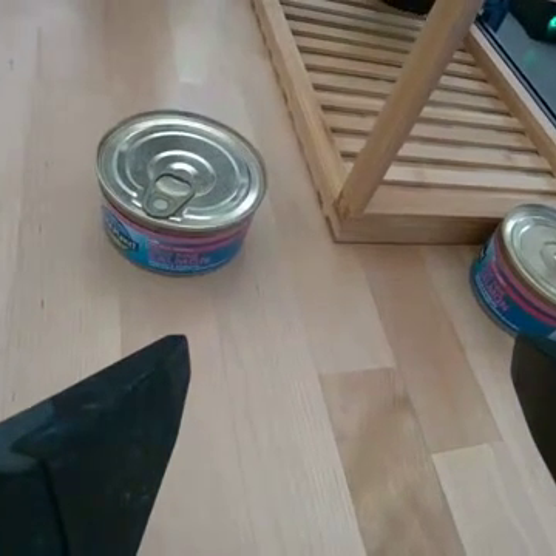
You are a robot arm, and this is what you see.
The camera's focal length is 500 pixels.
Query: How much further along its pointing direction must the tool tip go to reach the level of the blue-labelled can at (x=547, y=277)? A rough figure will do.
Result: about 7 inches
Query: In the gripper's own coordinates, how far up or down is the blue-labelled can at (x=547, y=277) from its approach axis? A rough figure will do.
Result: 2 inches down
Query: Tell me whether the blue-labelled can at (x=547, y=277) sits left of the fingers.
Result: no
